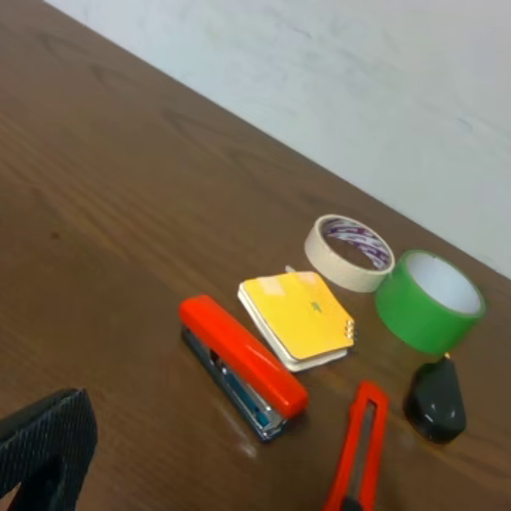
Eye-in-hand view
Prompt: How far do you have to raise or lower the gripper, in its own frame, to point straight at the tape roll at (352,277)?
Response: The up/down offset of the tape roll at (352,277) from the tool axis, in the gripper frame, is 12.6 cm down.

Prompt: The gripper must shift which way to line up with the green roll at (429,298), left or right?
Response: Right, judging by the image.

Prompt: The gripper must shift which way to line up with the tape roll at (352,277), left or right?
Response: Right, judging by the image.

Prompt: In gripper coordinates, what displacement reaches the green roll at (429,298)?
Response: The gripper should go 9.8 cm right, 12.2 cm down and 26.2 cm forward.

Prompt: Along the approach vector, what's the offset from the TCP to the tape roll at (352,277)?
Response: Something like 30.8 cm.

